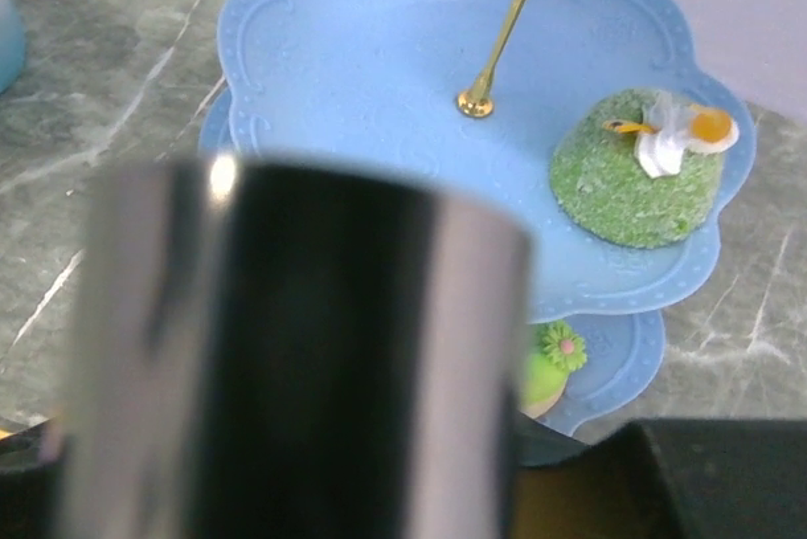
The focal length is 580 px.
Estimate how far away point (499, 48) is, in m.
0.20
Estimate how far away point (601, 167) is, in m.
0.19
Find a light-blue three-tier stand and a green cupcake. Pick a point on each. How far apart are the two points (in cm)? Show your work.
Light-blue three-tier stand: pixel (355, 49), depth ≈ 23.3 cm
Green cupcake: pixel (633, 170), depth ≈ 18.3 cm
Offset across the image ≈ 10.4 cm
Depth offset = 23.3 − 18.3 = 5.0 cm
Total distance = √(offset across the image² + depth offset²) = √(10.4² + 5.0²) = 11.5 cm
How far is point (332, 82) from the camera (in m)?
0.22
